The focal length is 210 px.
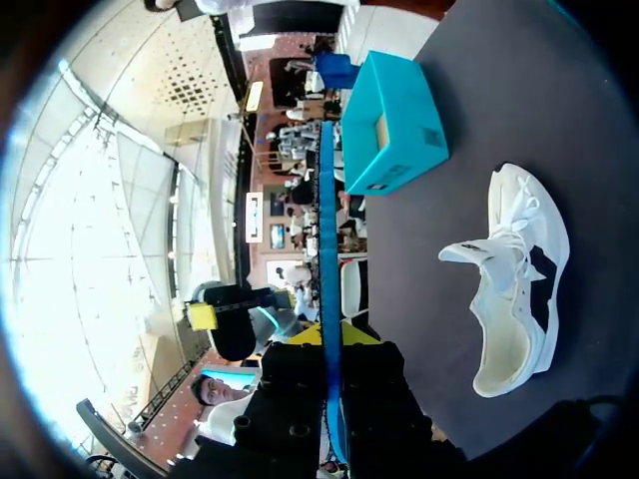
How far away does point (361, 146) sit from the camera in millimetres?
703

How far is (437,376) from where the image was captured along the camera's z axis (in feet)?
1.281

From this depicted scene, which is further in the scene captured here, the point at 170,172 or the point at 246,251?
the point at 246,251

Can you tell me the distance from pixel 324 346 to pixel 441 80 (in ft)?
1.727

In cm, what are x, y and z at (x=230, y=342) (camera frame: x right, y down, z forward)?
(-14.5, 13.7, 24.7)

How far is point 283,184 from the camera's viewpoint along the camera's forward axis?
21.690 feet

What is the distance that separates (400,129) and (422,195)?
0.197m

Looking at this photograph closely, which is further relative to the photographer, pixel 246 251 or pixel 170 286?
pixel 246 251

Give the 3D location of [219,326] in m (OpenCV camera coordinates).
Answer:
(-0.156, 0.111, 0.241)

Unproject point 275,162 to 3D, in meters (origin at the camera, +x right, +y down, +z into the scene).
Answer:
(-1.953, -2.799, 6.483)

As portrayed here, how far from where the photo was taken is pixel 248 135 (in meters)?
6.140

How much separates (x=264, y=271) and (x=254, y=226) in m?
1.571

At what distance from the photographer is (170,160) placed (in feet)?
14.631

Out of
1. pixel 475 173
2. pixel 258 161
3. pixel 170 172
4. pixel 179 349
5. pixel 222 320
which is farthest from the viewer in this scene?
pixel 258 161

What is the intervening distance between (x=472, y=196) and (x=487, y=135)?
4.59 inches

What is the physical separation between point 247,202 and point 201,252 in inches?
90.30

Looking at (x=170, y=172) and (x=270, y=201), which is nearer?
(x=170, y=172)

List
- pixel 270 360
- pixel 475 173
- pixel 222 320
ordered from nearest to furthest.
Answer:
1. pixel 270 360
2. pixel 222 320
3. pixel 475 173

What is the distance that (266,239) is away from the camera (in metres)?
6.642

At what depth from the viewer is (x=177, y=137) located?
4435 mm

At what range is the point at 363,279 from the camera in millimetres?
1547

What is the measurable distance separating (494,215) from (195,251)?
694.5 centimetres

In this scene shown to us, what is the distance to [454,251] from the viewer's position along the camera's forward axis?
0.519 feet
